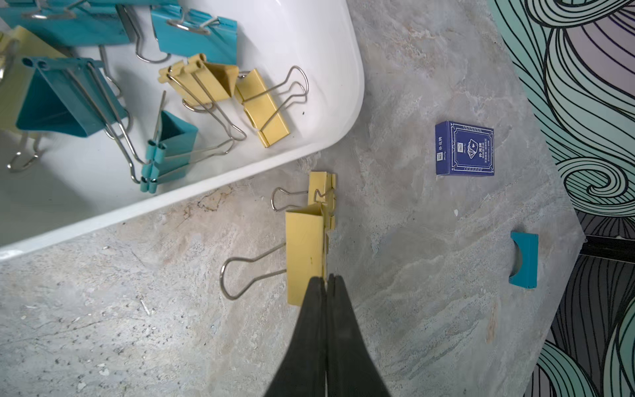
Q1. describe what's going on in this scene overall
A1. a dark gripper is pointing at yellow binder clips on a gray, marbled surface. a white tray with teal and yellow clips sits at the upper left, and a small dark blue box and a teal piece with a curved notch lie off to the right. past the edge of the surface there's a swirly patterned fabric or covering.

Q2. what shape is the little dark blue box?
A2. it's a small rectangular box.

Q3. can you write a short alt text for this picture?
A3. a gripper reaches toward binder clips on a gray stone-look surface, next to a white tray holding more of them.

Q4. i need the depth for the yellow binder clip near (305, 254)
A4. 11.7 cm.

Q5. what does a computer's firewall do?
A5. filters network traffic to block unwanted connections

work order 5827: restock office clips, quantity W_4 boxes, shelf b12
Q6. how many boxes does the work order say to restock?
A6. the work order says W_4 boxes.

